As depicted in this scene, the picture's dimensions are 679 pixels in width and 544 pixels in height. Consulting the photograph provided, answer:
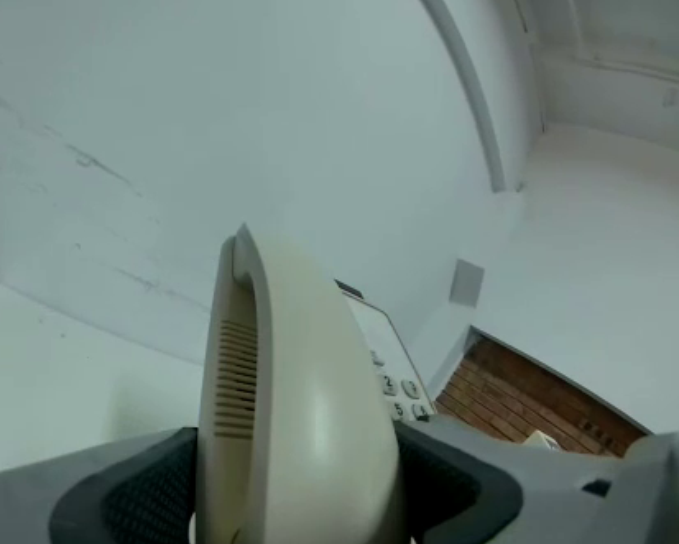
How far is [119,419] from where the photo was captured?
23.2 cm

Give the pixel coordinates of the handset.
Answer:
(298,447)

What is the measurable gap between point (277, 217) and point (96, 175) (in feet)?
1.270

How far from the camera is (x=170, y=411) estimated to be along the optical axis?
325 mm

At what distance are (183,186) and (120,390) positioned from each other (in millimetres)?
397

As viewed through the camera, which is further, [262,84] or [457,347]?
[457,347]

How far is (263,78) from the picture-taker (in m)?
0.462

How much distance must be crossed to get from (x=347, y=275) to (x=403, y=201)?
1.066 ft

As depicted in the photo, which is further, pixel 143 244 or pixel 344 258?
pixel 344 258

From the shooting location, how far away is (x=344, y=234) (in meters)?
0.720

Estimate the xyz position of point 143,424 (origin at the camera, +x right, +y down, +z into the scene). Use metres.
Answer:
(-0.293, 0.231, 0.260)

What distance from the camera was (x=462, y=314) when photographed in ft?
4.117

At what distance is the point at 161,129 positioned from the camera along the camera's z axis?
367 millimetres

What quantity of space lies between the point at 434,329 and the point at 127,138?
1.398 metres

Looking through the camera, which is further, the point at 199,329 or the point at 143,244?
the point at 199,329

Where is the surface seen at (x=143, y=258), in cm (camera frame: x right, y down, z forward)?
(-38.1, -3.7, 39.8)

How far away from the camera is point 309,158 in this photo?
1.928 feet

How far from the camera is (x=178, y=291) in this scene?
0.460 meters
